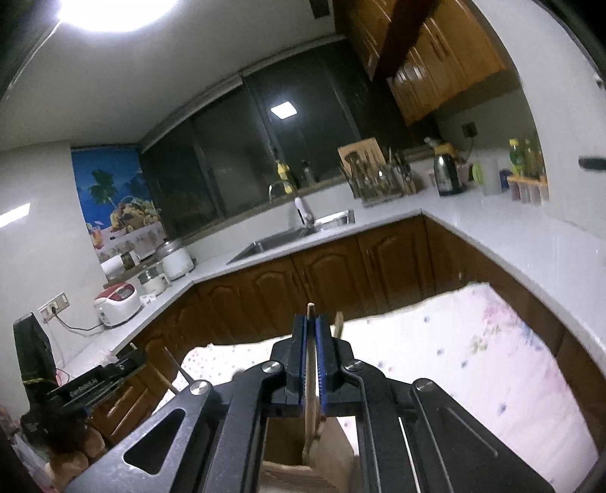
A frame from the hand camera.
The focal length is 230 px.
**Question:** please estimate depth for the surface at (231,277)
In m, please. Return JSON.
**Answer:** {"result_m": 1.386}

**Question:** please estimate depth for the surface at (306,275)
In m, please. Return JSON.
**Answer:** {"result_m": 1.323}

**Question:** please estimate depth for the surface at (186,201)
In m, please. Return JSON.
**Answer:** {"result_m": 2.076}

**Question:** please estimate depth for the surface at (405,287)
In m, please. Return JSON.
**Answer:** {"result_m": 1.293}

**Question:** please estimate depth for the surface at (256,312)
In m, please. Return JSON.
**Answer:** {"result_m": 1.451}

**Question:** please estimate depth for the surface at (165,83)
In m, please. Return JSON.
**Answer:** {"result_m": 1.176}

